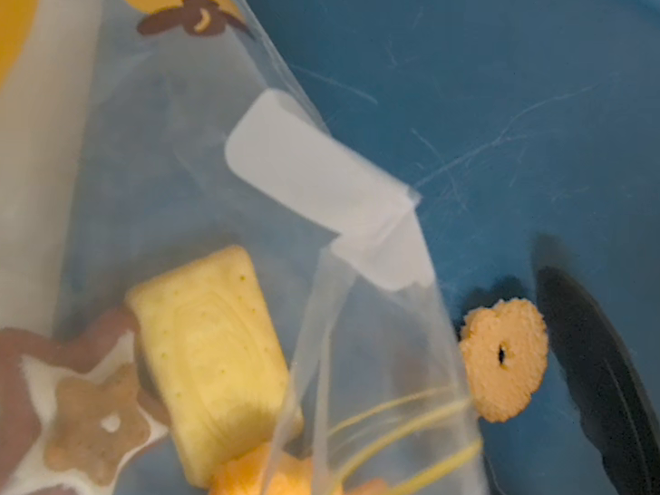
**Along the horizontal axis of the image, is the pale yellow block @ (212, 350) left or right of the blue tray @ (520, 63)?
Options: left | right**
left

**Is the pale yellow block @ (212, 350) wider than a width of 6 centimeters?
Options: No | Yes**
No

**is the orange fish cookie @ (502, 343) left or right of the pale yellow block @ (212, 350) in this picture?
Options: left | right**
right

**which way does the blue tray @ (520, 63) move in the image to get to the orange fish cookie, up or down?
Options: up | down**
down

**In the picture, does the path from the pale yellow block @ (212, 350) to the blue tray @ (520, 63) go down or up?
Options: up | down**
up

